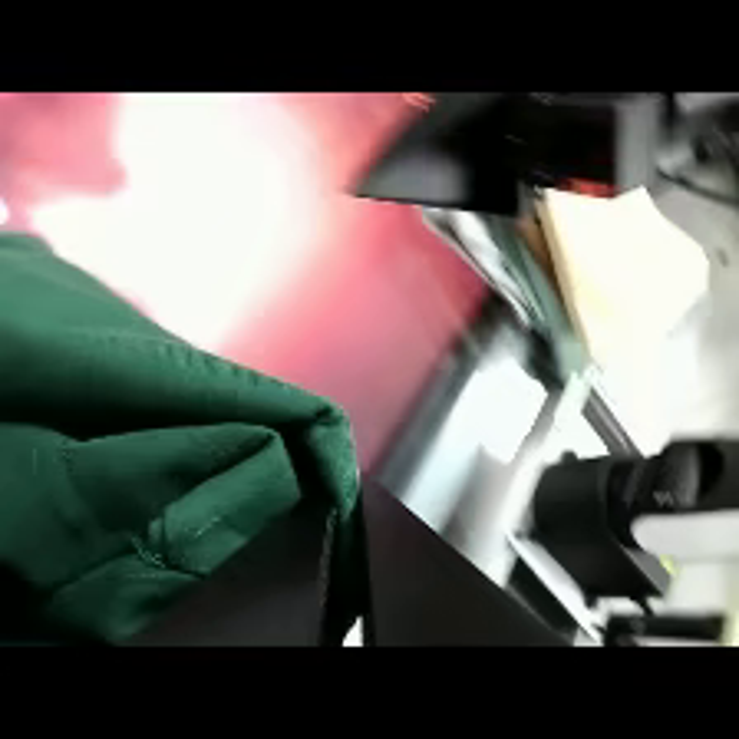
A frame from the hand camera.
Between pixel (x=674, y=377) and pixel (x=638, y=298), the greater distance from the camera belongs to pixel (x=674, y=377).
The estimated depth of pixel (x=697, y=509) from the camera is twenty-four inches.
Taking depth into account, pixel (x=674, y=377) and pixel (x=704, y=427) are three inches apart.
